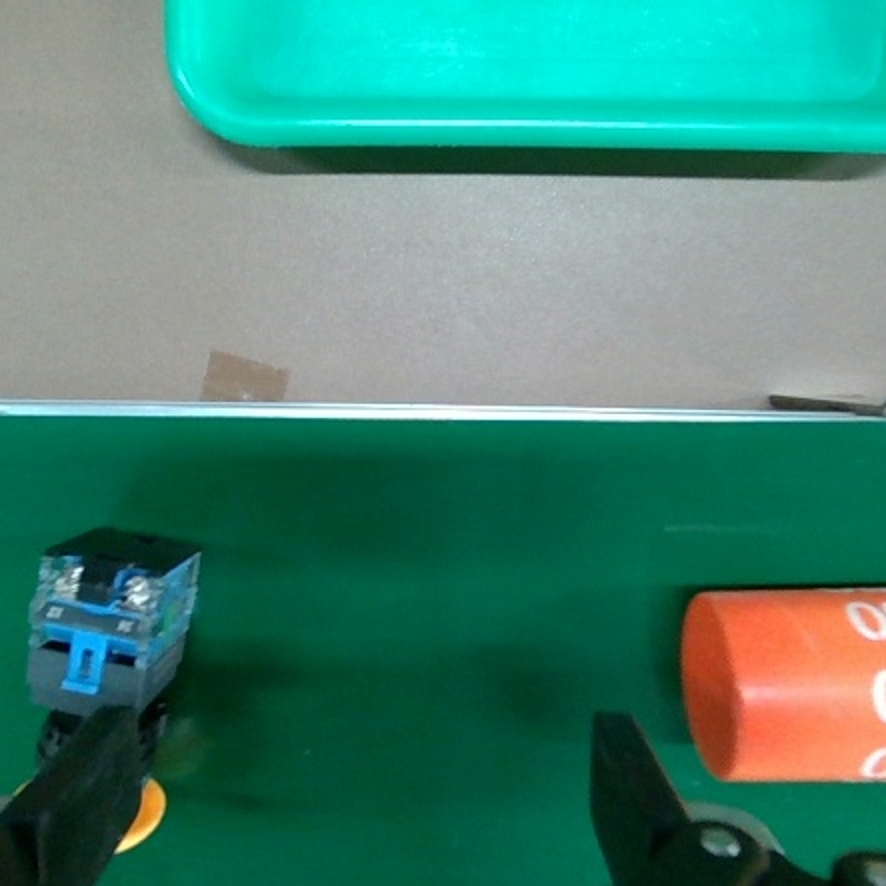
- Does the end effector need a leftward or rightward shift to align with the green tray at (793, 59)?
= right
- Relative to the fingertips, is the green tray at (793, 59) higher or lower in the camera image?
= higher
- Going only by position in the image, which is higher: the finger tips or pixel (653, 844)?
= the finger tips
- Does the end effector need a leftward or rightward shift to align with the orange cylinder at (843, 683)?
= right
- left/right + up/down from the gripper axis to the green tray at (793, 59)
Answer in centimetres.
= right: 13.4, up: 17.8
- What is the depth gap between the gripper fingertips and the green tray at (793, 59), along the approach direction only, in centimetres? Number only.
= 11.0
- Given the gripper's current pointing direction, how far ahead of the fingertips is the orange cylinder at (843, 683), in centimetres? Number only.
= 1.3
